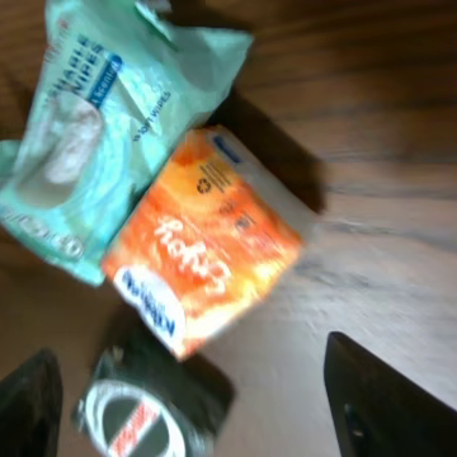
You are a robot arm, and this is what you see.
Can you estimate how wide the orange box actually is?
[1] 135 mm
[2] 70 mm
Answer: 2
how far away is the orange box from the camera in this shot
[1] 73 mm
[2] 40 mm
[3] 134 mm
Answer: 3
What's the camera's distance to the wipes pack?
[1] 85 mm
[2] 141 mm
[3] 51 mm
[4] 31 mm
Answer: 2
